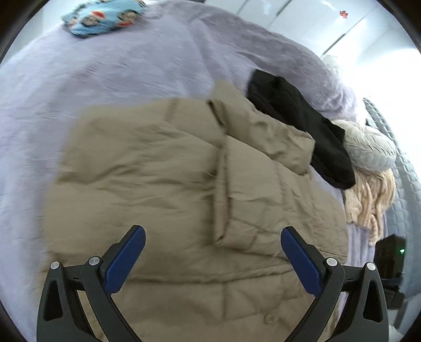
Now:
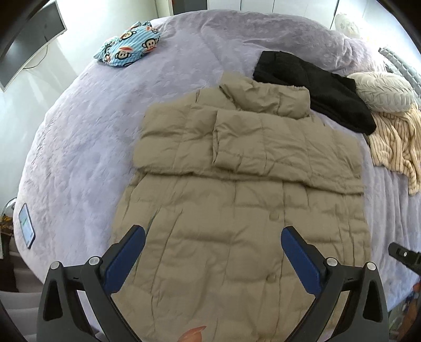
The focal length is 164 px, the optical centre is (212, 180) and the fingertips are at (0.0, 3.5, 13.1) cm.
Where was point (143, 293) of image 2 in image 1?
out of view
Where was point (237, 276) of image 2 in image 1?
out of view
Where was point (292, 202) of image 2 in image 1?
[286, 295]
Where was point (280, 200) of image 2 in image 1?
[277, 300]
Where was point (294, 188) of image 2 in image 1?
[291, 278]
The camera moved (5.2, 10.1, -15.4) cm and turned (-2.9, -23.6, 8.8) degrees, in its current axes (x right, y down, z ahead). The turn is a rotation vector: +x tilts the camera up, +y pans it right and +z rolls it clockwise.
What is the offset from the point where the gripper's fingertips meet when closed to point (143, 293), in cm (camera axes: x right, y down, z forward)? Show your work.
Same point in image 1: out of view, so can't triangulate
Depth ~ 20.7 cm
Right of the camera ~ -11.5 cm
Down from the camera ~ 18.9 cm
Offset = (right, down, depth) - fingertips = (-11.5, 18.9, 20.7) - (0.0, 3.5, 13.1) = (-11.5, 15.4, 7.6) cm
Between the fingers? no
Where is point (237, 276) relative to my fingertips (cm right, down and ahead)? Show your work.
Same point in image 1: out of view, so can't triangulate
Depth ~ 21.8 cm
Right of the camera ~ 3.8 cm
Down from the camera ~ 14.7 cm
Offset = (right, down, depth) - fingertips = (3.8, 14.7, 21.8) - (0.0, 3.5, 13.1) = (3.8, 11.2, 8.7) cm
Between the fingers? no
